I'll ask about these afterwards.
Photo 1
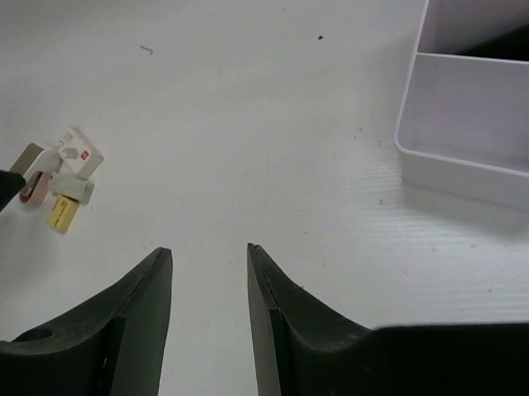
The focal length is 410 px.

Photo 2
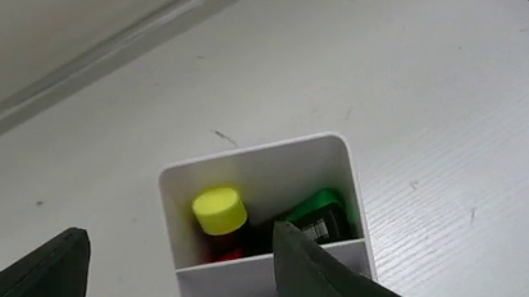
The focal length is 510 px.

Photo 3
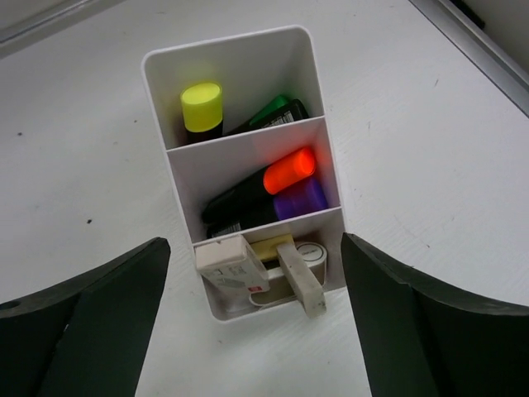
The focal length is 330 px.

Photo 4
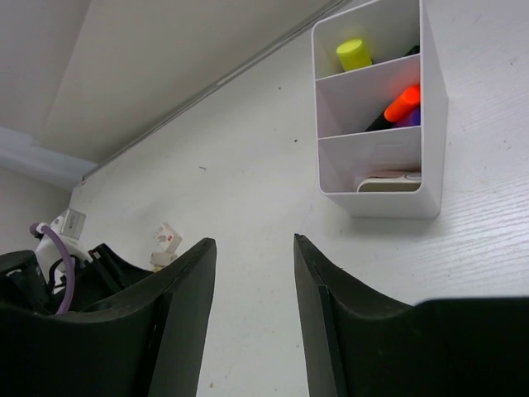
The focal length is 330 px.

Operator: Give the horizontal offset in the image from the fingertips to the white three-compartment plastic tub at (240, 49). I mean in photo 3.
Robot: 0.009 metres to the left
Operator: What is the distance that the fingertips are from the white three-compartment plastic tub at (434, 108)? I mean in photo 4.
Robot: approx. 0.227 metres
